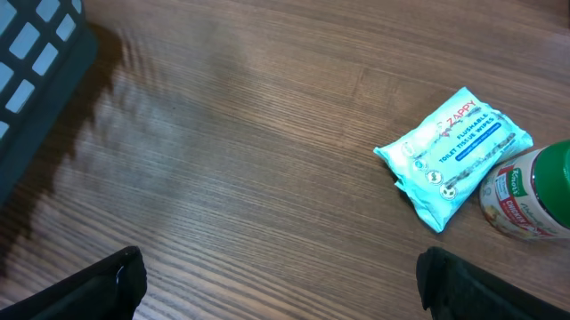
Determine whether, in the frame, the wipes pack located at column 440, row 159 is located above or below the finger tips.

In the frame, the wipes pack located at column 440, row 159 is above the finger tips.

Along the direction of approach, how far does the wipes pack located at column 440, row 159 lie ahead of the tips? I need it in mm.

Approximately 148 mm.

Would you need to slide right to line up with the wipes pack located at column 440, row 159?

yes

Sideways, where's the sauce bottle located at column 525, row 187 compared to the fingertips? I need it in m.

0.17 m right, approximately.

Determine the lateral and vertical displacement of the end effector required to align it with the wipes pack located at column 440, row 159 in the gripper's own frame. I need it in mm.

It's 132 mm right and 33 mm down.

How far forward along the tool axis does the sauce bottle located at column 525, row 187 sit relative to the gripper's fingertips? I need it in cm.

Approximately 11 cm.

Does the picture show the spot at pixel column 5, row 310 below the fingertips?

Yes.

